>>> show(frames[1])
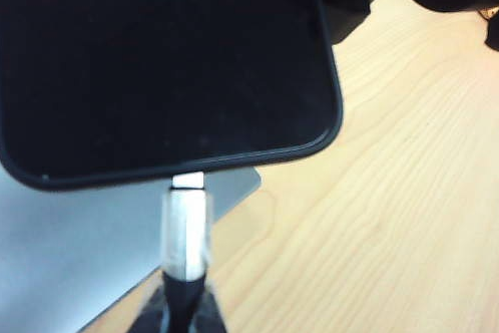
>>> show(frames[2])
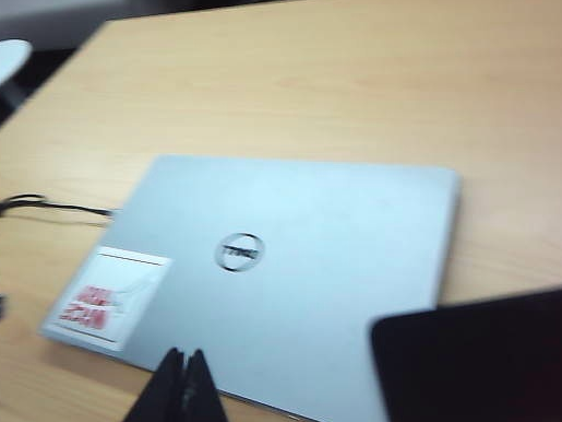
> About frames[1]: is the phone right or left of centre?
Left
